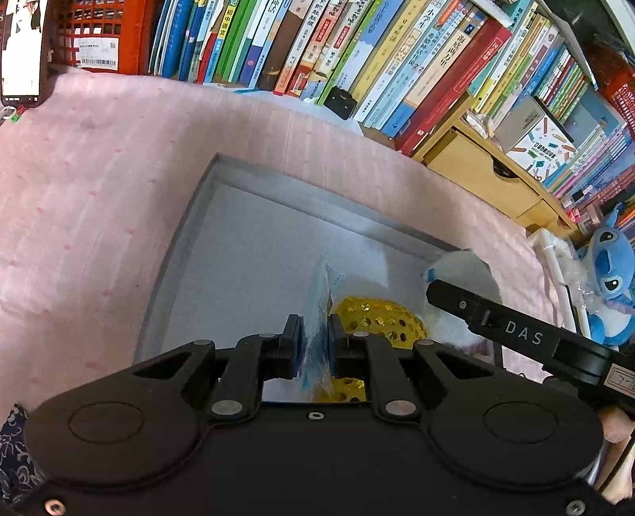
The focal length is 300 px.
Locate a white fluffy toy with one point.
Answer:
(468, 273)

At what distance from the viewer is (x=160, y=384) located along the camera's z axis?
0.06m

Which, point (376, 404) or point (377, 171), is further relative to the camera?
point (377, 171)

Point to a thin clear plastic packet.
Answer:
(319, 317)

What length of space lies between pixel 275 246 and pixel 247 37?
0.24 meters

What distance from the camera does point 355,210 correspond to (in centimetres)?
24.5

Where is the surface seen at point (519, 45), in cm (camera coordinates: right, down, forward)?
(27.8, -28.0, 25.6)

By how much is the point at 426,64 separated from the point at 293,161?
0.21 meters

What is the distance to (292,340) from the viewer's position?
0.339 feet

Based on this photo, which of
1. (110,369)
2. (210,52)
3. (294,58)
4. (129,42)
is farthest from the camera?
(294,58)

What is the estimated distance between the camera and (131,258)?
17.5 centimetres

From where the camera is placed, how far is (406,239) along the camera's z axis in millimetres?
266

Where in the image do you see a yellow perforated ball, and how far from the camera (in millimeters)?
[380, 322], 197 millimeters

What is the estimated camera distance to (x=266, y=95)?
0.33 meters

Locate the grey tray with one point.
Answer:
(190, 222)

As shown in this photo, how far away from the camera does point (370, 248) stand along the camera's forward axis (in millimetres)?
262

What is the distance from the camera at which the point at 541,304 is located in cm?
37.9

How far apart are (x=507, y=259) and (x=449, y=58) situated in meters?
0.30

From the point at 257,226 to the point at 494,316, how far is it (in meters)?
0.18

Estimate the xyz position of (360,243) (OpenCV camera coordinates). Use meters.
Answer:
(0.040, -0.006, 0.260)

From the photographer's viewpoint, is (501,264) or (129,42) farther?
(501,264)
